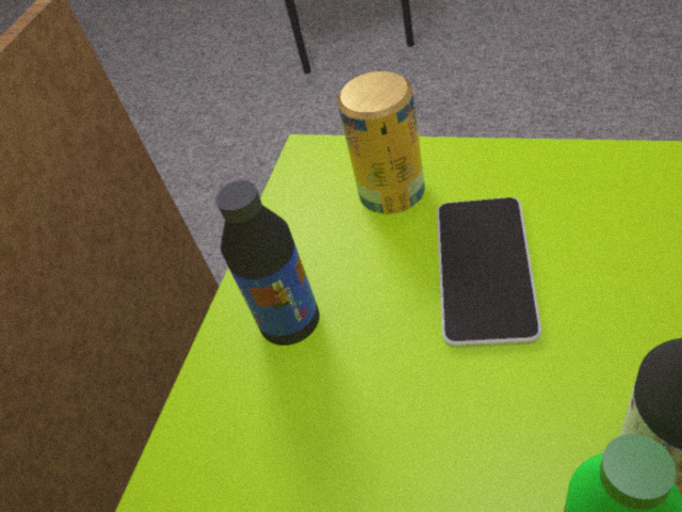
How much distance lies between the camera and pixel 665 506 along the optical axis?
0.30 m

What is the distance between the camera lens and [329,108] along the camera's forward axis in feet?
7.16

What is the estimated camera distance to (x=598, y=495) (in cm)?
30.8

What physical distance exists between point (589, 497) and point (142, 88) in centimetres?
247.2

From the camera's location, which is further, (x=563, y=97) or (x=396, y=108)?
(x=563, y=97)

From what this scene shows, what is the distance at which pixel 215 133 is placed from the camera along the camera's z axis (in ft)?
7.25

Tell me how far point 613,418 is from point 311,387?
0.22m

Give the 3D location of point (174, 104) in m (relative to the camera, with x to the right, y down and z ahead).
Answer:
(-0.607, -0.552, 2.381)

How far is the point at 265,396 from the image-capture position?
1.728 ft

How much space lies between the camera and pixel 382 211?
2.059 feet

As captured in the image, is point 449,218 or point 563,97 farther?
point 563,97

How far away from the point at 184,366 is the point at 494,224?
0.985 feet

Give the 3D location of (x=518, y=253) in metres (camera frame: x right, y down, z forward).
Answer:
(0.152, -0.002, 0.562)

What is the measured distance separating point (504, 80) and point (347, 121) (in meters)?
1.69

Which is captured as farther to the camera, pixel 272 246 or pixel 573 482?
pixel 272 246

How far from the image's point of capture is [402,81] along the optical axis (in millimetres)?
563

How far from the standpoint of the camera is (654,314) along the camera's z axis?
0.51 meters
